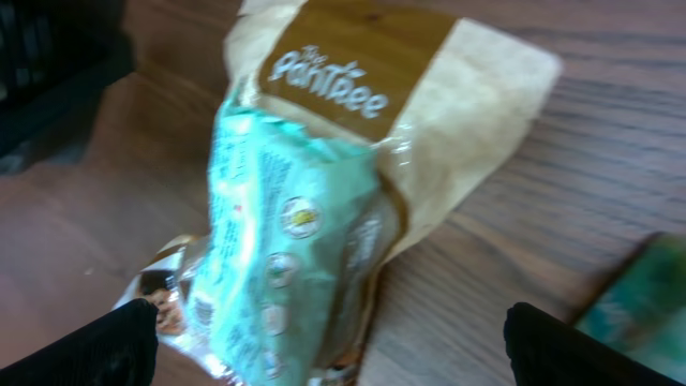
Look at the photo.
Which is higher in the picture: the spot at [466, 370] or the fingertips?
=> The fingertips.
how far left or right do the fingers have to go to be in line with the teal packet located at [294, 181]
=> Left: 1.4 cm.
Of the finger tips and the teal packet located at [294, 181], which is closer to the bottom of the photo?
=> The finger tips.
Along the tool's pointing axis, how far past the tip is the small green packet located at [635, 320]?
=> Roughly 1.3 cm.
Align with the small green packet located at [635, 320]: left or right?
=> Right.
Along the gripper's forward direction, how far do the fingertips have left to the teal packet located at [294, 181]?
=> Roughly 2.5 cm.
